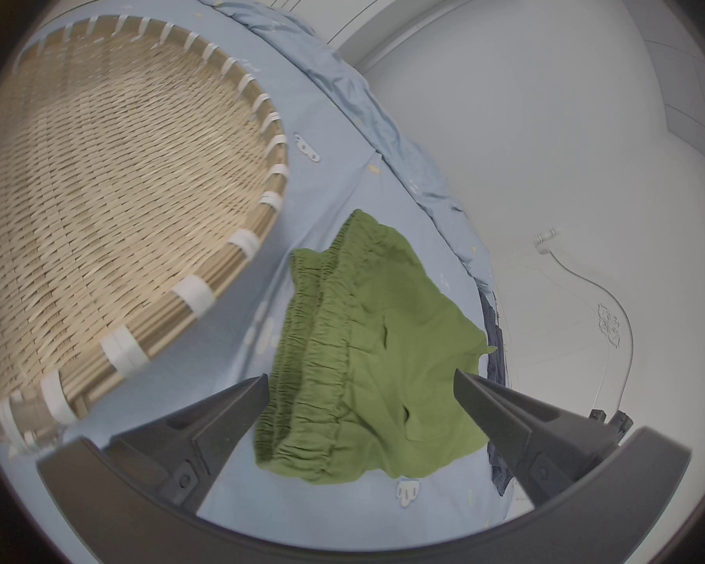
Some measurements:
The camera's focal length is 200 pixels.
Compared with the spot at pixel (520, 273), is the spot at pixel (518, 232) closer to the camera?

nope

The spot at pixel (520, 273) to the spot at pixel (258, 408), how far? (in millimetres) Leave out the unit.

1422

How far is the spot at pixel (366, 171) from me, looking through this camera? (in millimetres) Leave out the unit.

364

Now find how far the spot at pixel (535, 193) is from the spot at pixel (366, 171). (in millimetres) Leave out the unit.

1739

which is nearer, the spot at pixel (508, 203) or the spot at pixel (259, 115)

spot at pixel (259, 115)

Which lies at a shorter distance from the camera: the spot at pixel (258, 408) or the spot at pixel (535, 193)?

spot at pixel (258, 408)

